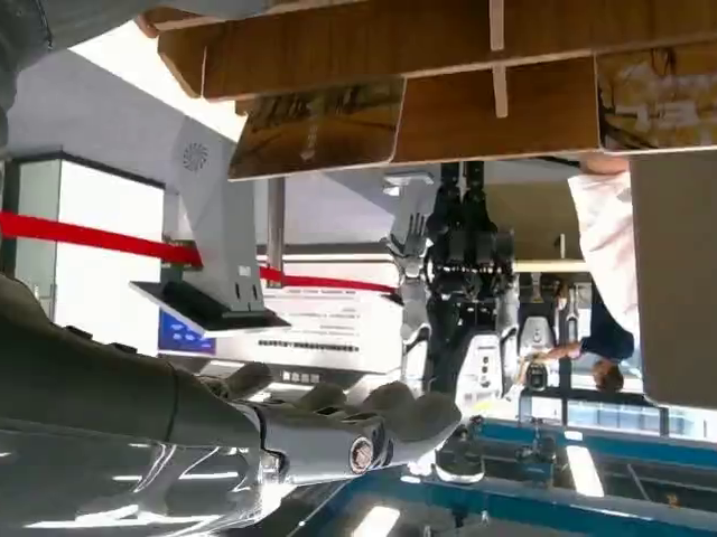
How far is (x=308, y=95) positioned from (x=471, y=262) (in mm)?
2035

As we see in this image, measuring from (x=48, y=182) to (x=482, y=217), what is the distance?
8.794 feet

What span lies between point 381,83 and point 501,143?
0.048 m

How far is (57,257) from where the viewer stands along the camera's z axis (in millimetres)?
2932

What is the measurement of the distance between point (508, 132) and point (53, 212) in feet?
11.322

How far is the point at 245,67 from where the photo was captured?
17.4 cm

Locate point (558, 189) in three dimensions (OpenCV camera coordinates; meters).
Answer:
(1.150, -0.457, 2.886)

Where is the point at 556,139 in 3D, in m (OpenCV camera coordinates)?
(0.067, -0.044, 0.169)

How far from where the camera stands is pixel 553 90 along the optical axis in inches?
6.81

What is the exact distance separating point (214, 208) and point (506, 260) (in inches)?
54.98

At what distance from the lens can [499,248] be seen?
7.408 feet

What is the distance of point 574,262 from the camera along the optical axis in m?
2.450

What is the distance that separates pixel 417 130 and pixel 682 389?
0.589 ft

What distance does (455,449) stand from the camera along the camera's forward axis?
2.158 meters

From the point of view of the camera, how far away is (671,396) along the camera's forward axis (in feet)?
0.787

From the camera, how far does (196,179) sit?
143.4 centimetres

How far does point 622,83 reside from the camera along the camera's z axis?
136 millimetres

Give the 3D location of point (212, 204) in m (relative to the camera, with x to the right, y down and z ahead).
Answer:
(-0.434, -0.191, 1.414)
